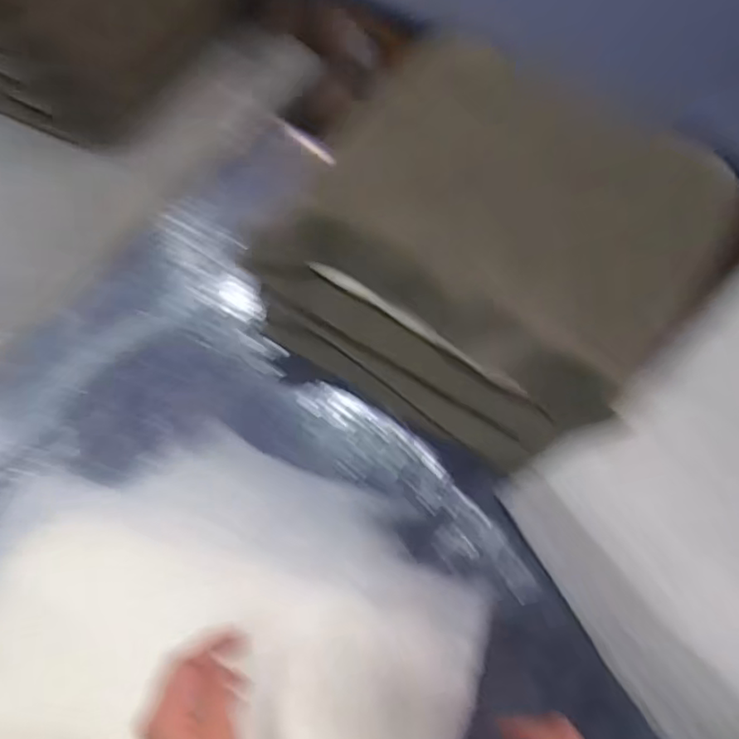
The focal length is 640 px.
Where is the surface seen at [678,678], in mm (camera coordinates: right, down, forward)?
(295, 295, 610)

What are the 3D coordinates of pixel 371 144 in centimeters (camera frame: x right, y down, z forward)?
(0.2, -27.4, 78.3)

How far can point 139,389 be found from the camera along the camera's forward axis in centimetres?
80.6

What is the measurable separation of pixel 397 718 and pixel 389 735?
0.01 m

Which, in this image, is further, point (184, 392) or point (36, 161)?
point (36, 161)

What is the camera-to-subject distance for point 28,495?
67.7 centimetres

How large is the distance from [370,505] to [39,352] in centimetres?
51.0

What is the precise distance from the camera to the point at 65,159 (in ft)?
3.41

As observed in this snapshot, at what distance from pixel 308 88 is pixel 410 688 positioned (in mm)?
1050

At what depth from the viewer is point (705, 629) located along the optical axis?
0.60 metres

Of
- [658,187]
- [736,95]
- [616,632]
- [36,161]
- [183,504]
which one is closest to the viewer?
[616,632]

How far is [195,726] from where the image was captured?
0.45 meters

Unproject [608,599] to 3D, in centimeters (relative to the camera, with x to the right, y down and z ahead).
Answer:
(23.8, 22.9, 63.7)

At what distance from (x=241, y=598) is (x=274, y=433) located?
0.662 ft

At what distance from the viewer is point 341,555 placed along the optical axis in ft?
2.20

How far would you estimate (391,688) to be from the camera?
0.59 metres

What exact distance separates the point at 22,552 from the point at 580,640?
0.58 metres

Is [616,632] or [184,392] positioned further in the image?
[184,392]

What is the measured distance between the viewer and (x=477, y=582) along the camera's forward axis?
0.68m

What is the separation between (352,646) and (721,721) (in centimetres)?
34.9

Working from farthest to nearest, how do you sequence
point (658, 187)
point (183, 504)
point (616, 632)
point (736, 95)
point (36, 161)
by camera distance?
point (736, 95) > point (36, 161) > point (658, 187) > point (183, 504) > point (616, 632)

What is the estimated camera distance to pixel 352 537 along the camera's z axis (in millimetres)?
689

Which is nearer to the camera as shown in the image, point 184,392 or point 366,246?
point 366,246
